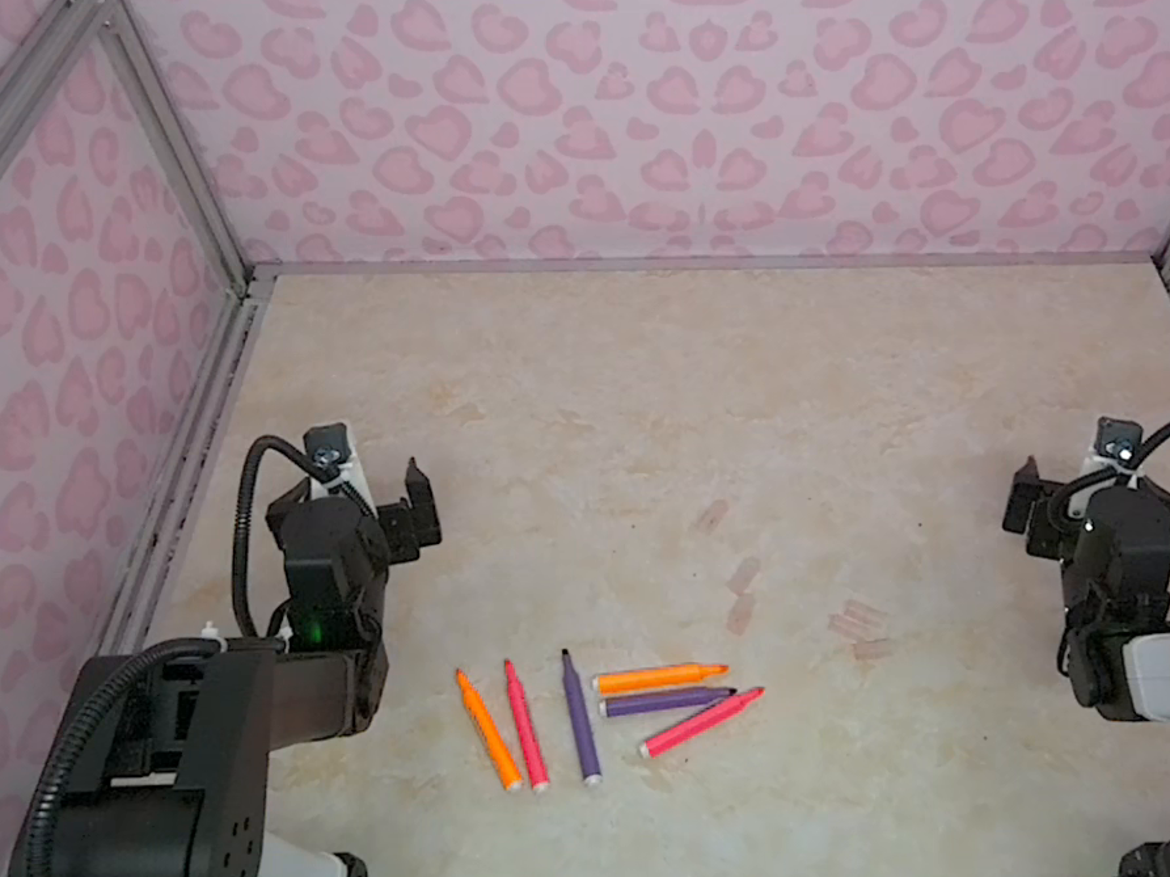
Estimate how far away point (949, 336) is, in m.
1.17
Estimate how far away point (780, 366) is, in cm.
113.3
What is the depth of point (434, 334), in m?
1.18
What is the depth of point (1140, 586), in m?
0.72
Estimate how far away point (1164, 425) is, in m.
0.77
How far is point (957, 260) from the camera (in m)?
1.26
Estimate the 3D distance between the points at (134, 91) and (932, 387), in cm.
92.1
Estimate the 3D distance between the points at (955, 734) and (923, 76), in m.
0.67
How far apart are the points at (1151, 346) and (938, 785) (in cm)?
59.8
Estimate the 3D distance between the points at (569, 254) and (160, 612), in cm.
61.2
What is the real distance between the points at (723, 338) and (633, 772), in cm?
50.1
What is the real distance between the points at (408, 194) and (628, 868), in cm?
76.6
